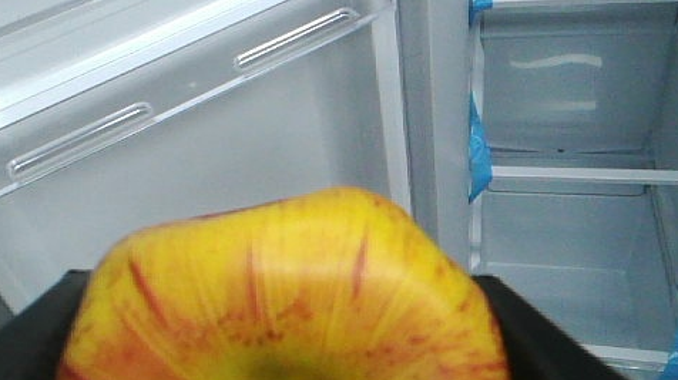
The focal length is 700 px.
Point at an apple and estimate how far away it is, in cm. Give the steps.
Location: (292, 356)
Endpoints: (64, 350), (503, 350)
Apparent span = 503 - 64 = 439 px
True span ≈ 5.5 cm
Depth = focal length × true span / apparent span = 700 × 5.5 / 439 = 8.8 cm
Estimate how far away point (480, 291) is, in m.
0.10
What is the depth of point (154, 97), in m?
0.41
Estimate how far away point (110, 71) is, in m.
0.43
